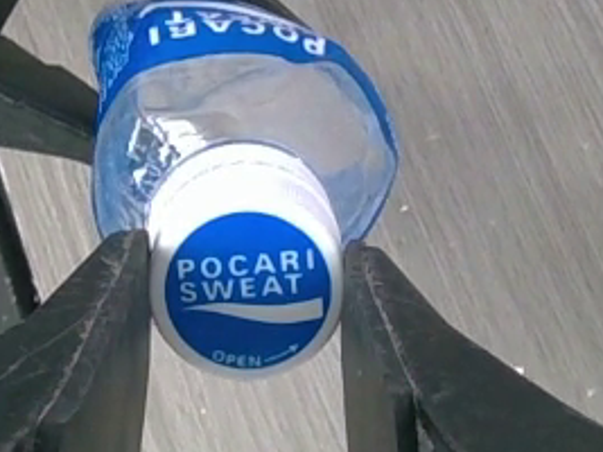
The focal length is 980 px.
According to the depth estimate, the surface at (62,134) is 23.4 centimeters from the camera.
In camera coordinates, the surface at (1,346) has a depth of 9.8 centimeters.
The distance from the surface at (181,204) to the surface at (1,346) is 4.7 centimeters.
